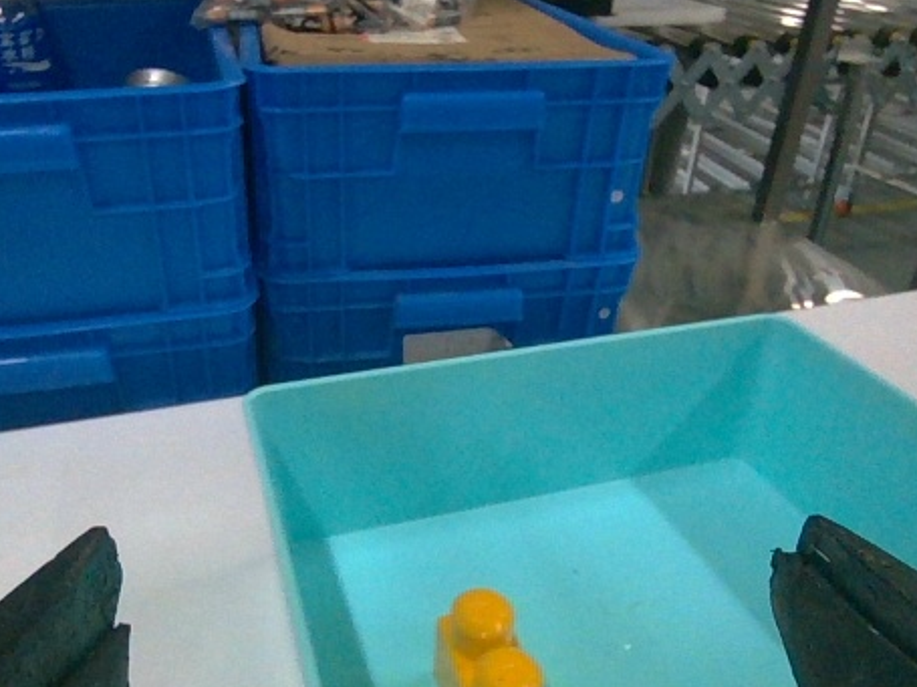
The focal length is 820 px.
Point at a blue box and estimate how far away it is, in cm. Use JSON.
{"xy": [438, 164], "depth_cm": 60.7}
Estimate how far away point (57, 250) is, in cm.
54.1
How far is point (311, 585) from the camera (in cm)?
41.7
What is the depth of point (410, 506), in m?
0.46
